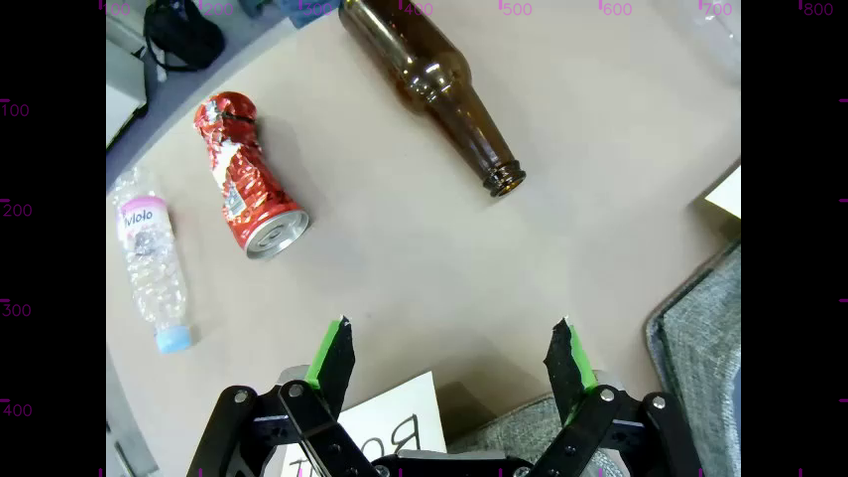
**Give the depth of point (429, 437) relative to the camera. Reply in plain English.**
Point (429, 437) lies at roughly 177 mm from the camera.

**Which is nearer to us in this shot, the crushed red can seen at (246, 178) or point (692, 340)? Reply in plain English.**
In the comparison between the crushed red can seen at (246, 178) and point (692, 340), the closer to the camera is point (692, 340).

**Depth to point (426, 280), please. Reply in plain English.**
By my estimate, point (426, 280) is 243 mm from the camera.

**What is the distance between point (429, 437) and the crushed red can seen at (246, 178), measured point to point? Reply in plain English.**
The segment joining point (429, 437) and the crushed red can seen at (246, 178) has a length of 203 mm.

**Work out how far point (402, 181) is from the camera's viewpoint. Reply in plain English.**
In this image, the depth of point (402, 181) is roughly 253 mm.

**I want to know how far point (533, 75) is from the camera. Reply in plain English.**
The estimated depth of point (533, 75) from the camera is 244 mm.

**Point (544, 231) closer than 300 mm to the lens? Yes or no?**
yes

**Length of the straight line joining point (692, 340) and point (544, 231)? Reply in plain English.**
The estimated distance from point (544, 231) to point (692, 340) is 121 mm.

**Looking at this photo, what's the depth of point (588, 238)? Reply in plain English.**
Point (588, 238) appears at a camera distance of 228 mm.

